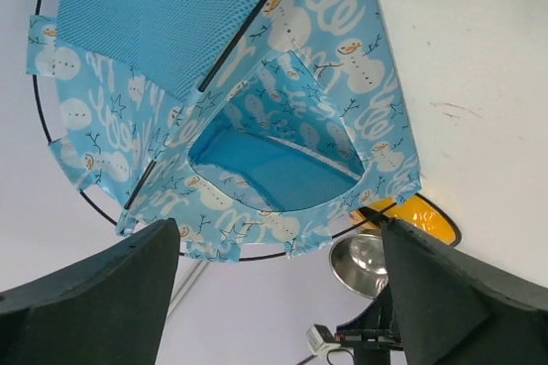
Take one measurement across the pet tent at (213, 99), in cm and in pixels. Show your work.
Physical span ≈ 35.6 cm
Edges: (59, 99), (402, 99)
Span in the image = 402 − 59 = 343 px
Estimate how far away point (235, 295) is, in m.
1.011
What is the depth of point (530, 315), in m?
0.061
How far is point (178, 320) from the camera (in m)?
1.016
